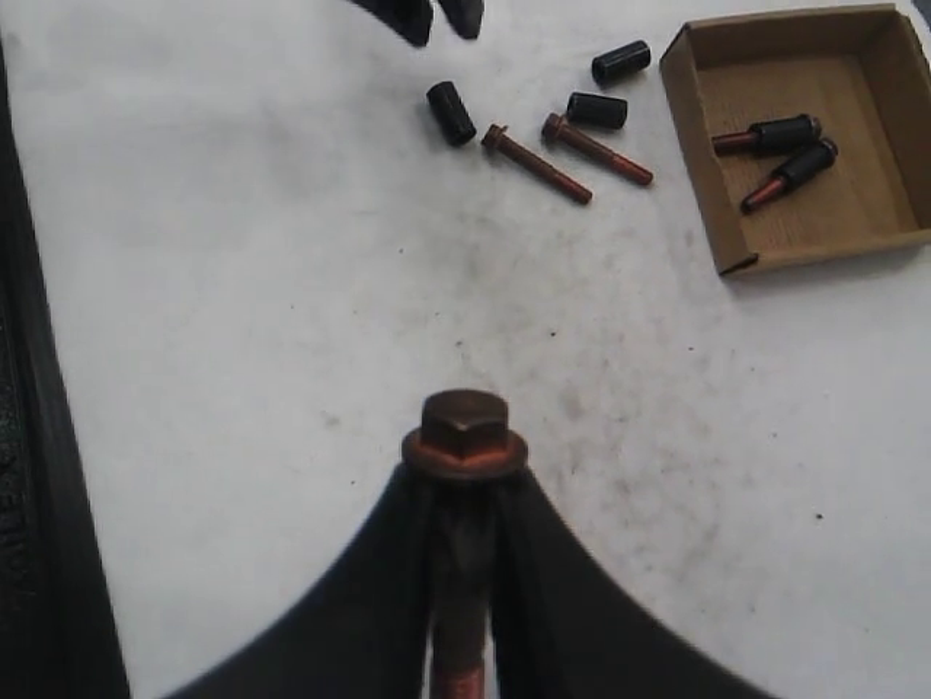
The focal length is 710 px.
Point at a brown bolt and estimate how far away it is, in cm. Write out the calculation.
Position in the image: (557, 130)
Endpoints: (544, 124), (652, 174)
Apparent span = √((652 − 544)² + (174 − 124)²) = 119 px
Physical span ≈ 7.3 cm
Depth = focal length × physical span / apparent span = 710 × 7.3 / 119 = 43.6 cm
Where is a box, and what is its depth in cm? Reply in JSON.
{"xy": [848, 66], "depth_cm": 48.4}
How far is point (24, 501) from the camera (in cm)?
34.3
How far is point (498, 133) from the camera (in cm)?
41.4
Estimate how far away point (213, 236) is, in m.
0.39
